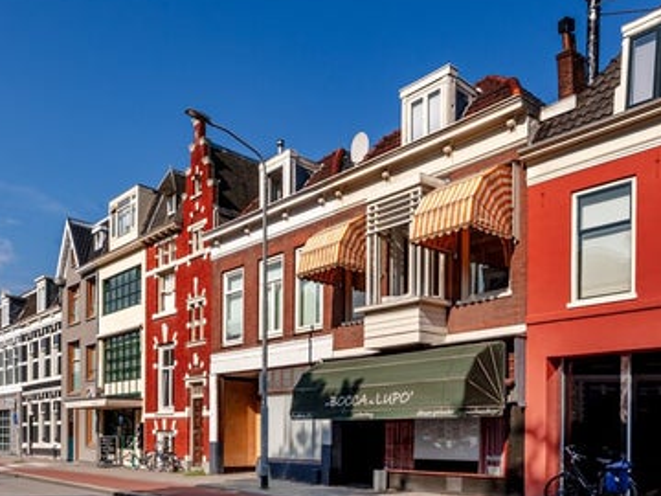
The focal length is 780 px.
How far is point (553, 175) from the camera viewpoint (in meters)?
17.5

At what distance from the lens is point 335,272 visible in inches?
887

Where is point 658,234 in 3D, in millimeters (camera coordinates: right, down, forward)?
(6275, -253, 15307)

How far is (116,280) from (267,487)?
1902 centimetres

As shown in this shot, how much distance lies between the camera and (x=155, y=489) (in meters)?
22.0

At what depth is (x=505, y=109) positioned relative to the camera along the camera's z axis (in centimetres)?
1829

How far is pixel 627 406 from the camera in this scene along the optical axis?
15647mm

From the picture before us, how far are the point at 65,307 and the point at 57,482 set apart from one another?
18.0m

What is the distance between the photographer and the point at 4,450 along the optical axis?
1941 inches

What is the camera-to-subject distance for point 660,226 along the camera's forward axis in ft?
50.2

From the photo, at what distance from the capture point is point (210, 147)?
30.6m

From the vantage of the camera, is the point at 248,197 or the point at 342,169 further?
the point at 248,197

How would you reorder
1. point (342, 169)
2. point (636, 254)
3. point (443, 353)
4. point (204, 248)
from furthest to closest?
point (204, 248) > point (342, 169) > point (443, 353) > point (636, 254)

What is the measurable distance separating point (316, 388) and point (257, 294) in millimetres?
5403

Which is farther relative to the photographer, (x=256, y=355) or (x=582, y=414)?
(x=256, y=355)

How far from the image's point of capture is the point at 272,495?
1985 cm

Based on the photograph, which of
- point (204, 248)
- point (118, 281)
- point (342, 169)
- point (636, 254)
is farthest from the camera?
point (118, 281)

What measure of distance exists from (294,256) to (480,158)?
810cm

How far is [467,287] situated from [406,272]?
1942mm

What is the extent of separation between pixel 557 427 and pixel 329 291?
874 cm

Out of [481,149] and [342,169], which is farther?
[342,169]

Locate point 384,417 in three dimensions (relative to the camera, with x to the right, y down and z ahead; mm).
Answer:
(1333, 4206, 19149)

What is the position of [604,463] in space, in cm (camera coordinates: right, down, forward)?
(552, 435, 1580)
